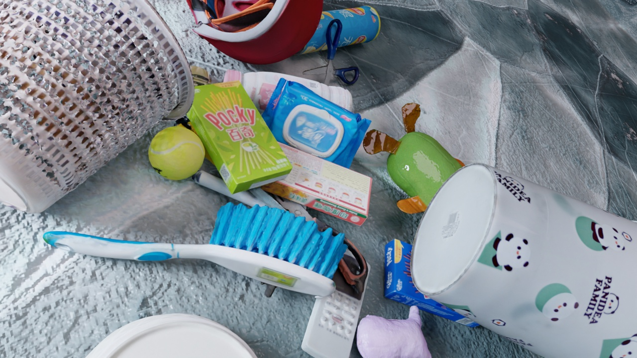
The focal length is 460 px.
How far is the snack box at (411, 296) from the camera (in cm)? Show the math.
Opposite edges: (397, 239), (471, 327)
Physical size across the view ≈ 16.7 cm
Size in pixels = √((471 - 397)² + (327 - 239)²) = 115 px
Depth = focal length × physical size / size in pixels = 460 × 16.7 / 115 = 66.8 cm
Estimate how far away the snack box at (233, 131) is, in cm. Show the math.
Opposite edges: (200, 85), (263, 185)
Physical size across the view ≈ 15.2 cm
Size in pixels = √((263 - 200)² + (185 - 85)²) = 118 px
Depth = focal length × physical size / size in pixels = 460 × 15.2 / 118 = 59.3 cm
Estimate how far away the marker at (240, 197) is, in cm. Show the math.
Opposite edges: (192, 178), (281, 205)
Physical size across the view ≈ 11.9 cm
Size in pixels = √((281 - 192)² + (205 - 178)²) = 93 px
Depth = focal length × physical size / size in pixels = 460 × 11.9 / 93 = 58.9 cm
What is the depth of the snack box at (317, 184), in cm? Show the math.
Opposite edges: (264, 185), (363, 223)
Physical size across the view ≈ 14.7 cm
Size in pixels = √((363 - 264)² + (223 - 185)²) = 106 px
Depth = focal length × physical size / size in pixels = 460 × 14.7 / 106 = 63.8 cm
